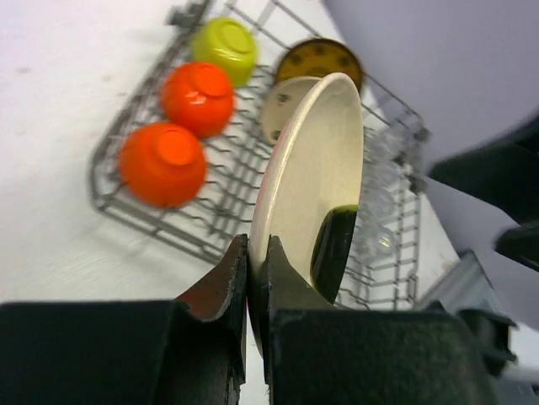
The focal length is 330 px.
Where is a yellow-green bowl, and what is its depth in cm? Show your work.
Pixel: (223, 42)
Edge pixels: (199, 29), (254, 66)
Size in the image = sqrt((254 - 199)**2 + (66 - 29)**2) = 66 px
Real size ~ 9.6 cm
Depth = focal length * real size / size in the image = 330 * 9.6 / 66 = 48.0 cm
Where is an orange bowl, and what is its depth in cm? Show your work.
Pixel: (162, 164)
Edge pixels: (119, 164), (206, 164)
Size in the image = 206 - 119 = 87 px
Real size ~ 10.1 cm
Depth = focal length * real size / size in the image = 330 * 10.1 / 87 = 38.3 cm
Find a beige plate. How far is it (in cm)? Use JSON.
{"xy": [283, 99], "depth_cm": 48.2}
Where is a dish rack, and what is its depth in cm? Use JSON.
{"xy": [200, 228], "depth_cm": 43.3}
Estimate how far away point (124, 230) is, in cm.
38.5
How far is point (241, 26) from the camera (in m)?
0.510
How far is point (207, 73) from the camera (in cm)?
43.6
